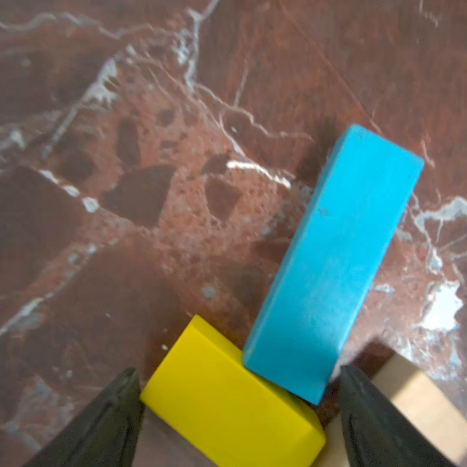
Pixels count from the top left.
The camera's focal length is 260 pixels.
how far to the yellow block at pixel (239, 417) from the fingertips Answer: 0.4 inches.
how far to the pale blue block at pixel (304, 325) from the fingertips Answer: 1.2 inches.
